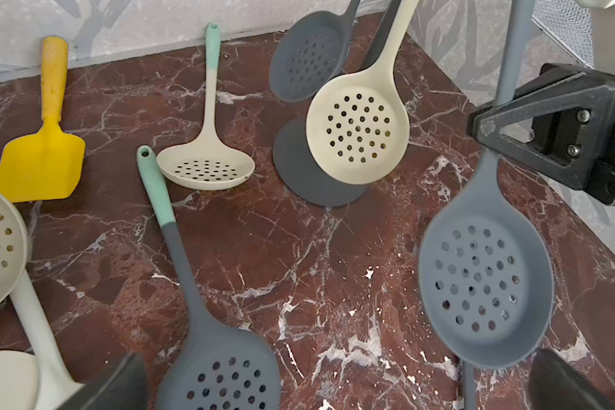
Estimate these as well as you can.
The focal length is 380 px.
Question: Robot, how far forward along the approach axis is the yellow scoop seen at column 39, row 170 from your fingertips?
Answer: The yellow scoop seen at column 39, row 170: 26.4 cm.

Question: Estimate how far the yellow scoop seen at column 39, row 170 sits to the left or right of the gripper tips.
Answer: 29.5 cm left, more or less.

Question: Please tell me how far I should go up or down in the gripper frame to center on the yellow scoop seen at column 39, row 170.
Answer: Move the gripper 9.2 cm down.

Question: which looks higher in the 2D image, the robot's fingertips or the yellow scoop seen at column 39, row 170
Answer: The yellow scoop seen at column 39, row 170 is higher in the 2D image.

